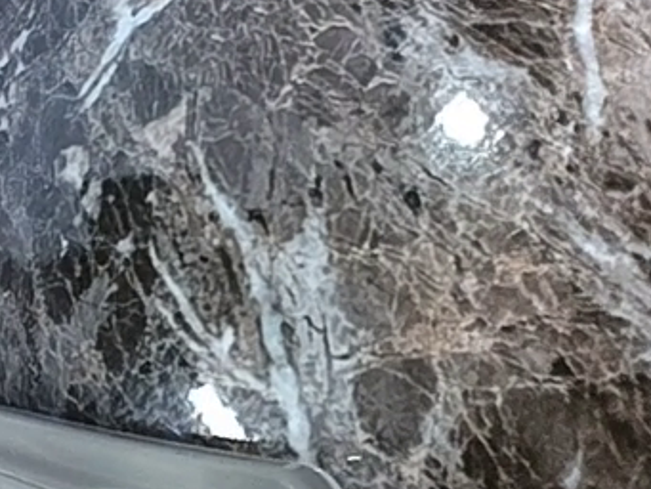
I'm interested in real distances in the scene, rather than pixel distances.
**Give an estimate of the distance between the spot at (23,96) and the spot at (501,2).**
About 6.0 in, straight-line.

**Give an estimate of the distance between the spot at (344,258) and the spot at (327,42).**
About 1.8 in, straight-line.

**Give an estimate of the distance between the spot at (62,201) and the spot at (587,119).**
About 5.3 in, straight-line.

**How far back from the lens is the spot at (501,2)?**
4.5 in.

**Distance from camera: which is greater, the spot at (399,155) or the spot at (62,201)?**
The spot at (62,201), it's more distant.

**what is distance of the spot at (327,42) to the camera**
About 5.2 in.

